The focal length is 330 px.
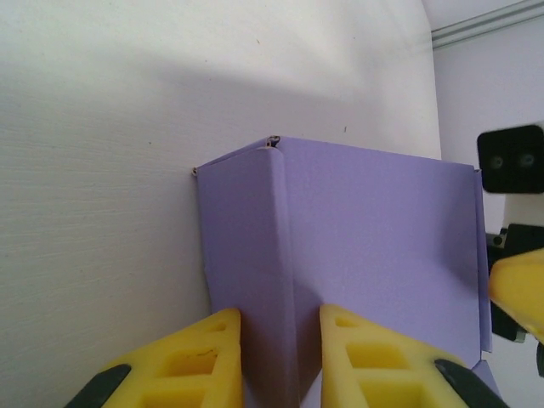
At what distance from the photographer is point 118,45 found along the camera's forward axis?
93 mm

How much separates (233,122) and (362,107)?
0.175 meters

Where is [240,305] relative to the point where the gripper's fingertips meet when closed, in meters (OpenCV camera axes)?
(-0.010, -0.006, 0.001)

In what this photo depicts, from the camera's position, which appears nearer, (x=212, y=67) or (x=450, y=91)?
(x=212, y=67)

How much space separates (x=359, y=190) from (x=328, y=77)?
0.140 meters

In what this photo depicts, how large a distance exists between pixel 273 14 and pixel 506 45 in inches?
27.65

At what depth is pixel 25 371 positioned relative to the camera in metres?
0.071

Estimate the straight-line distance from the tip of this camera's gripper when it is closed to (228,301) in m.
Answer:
0.017

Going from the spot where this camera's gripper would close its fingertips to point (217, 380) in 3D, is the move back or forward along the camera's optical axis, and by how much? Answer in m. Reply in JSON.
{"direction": "back", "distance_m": 0.034}

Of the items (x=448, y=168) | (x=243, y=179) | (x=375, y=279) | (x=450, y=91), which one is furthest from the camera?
(x=450, y=91)

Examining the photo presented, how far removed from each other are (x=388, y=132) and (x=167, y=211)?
0.301 m

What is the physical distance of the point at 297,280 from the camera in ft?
0.278

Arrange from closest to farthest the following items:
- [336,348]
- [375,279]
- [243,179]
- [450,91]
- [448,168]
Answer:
[336,348], [243,179], [375,279], [448,168], [450,91]

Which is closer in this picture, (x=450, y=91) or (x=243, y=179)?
(x=243, y=179)

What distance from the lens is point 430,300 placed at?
14.1 centimetres

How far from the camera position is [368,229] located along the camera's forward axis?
10.8 cm

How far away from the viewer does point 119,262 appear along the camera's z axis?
0.090 meters

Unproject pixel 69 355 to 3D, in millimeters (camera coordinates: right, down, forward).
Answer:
(-47, 36, 78)

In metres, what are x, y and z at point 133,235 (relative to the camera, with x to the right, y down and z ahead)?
(-0.038, 0.009, 0.094)

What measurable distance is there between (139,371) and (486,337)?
19.4 cm

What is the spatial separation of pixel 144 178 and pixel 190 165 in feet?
0.063

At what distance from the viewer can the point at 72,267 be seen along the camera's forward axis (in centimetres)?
8.0

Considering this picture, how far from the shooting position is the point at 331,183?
0.312 feet

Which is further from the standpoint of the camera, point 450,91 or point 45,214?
point 450,91

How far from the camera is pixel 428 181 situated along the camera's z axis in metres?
0.138

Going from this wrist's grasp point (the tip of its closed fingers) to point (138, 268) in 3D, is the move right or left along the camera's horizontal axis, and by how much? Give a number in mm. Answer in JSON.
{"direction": "left", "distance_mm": 39}

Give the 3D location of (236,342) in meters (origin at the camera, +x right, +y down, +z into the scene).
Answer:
(-0.007, 0.031, 0.073)
